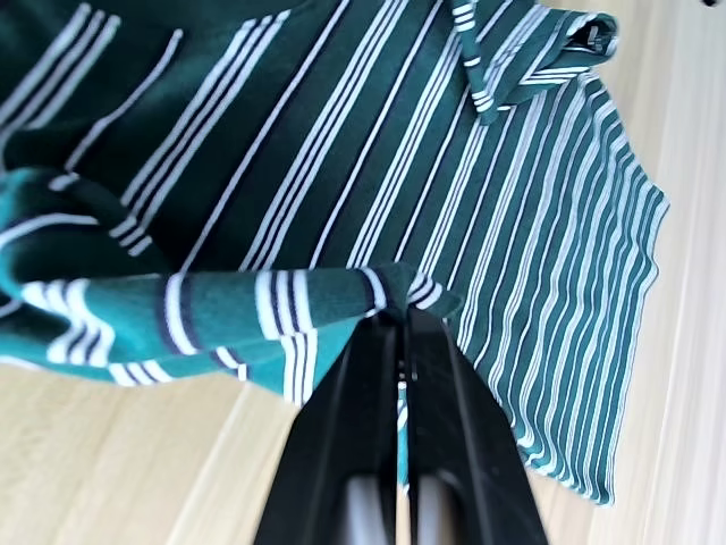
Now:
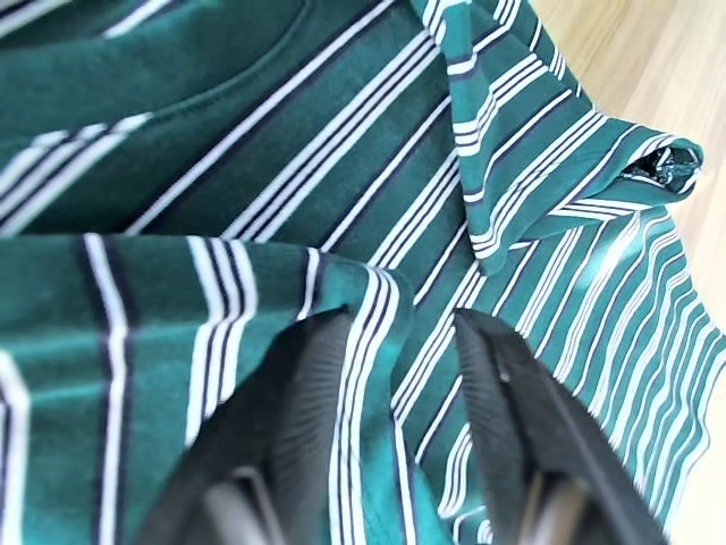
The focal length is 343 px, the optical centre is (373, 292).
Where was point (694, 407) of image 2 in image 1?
[643, 246]
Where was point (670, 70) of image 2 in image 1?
out of view
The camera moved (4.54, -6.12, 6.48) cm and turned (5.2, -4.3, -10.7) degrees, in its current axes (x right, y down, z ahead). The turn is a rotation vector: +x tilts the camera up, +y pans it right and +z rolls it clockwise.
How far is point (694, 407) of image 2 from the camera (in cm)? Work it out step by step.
Same point in image 1: (643, 246)
Lens distortion: small
Corrected for the turn = (643, 246) rotated by (-5.2, 4.3, 10.7) degrees = (688, 332)
Disparity in y = 332 - 407 = -75 px
Pixels from centre = 332 - 292 = 40 px
Depth = (focal length · move down - pixels from centre · move ahead) / disparity = (343 · (-6.12) - 40 · 6.48) / (-75) = (-2099.16 - 259.2) / (-75) = -2358.36 / (-75) = 31.4 cm
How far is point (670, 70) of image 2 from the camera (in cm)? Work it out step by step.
Same point in image 1: out of view, so can't triangulate
Depth by eye ≈ 28.0 cm
